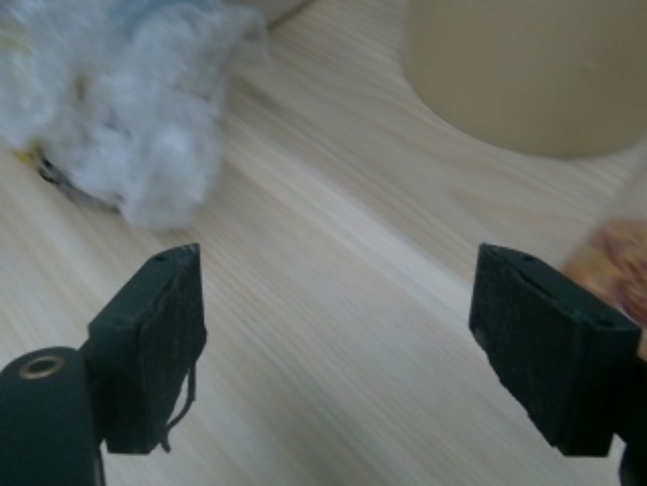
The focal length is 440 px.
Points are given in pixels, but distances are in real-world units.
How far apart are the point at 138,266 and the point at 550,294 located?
0.143 m

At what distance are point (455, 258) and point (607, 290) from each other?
5.2 cm

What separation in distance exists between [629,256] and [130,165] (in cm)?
16.7

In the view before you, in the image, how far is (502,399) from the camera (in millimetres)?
147

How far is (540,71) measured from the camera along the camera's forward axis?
6.89 inches

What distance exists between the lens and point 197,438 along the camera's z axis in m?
0.136

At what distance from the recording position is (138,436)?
6.7 cm

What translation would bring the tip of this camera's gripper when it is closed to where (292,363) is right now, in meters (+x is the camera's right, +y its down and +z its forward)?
(-0.013, 0.035, 0.037)

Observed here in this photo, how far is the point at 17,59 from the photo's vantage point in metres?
0.142

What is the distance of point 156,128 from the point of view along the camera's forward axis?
148mm

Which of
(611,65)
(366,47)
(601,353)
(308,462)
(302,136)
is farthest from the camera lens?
(366,47)

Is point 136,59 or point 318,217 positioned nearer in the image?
point 136,59

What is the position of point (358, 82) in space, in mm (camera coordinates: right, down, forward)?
(18, -84, 231)

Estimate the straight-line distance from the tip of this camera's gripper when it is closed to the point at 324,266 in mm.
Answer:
58

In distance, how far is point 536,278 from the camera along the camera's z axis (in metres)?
0.081

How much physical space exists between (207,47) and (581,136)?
16.0 centimetres

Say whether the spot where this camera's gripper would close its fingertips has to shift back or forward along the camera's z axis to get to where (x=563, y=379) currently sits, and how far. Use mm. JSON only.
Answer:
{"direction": "back", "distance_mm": 42}

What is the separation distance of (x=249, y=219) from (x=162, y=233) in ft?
0.117

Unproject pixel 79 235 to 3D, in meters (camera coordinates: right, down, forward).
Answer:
(-0.100, -0.003, 0.174)

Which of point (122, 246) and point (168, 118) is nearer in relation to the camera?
point (168, 118)

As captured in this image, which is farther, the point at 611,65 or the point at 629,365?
the point at 611,65

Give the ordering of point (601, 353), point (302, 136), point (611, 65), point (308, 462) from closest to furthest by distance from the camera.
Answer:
point (601, 353) → point (308, 462) → point (611, 65) → point (302, 136)

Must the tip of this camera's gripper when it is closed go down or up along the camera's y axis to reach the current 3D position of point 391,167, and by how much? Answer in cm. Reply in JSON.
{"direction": "up", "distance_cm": 4.0}

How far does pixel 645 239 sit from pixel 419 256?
0.073 meters

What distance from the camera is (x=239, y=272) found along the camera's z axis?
16.8 centimetres

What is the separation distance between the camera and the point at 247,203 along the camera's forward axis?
186mm

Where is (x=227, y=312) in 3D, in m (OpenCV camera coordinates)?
(-0.035, 0.025, 0.159)
